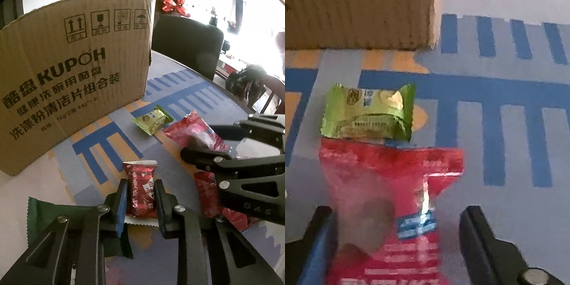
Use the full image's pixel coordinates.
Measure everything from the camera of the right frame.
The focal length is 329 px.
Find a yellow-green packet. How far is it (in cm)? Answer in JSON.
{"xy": [368, 113], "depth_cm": 14.6}
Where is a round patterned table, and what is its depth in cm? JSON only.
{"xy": [553, 131], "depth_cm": 15.0}
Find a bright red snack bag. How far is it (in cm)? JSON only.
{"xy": [394, 239], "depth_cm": 9.9}
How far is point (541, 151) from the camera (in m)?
0.145
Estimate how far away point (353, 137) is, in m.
0.149
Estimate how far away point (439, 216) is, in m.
0.132
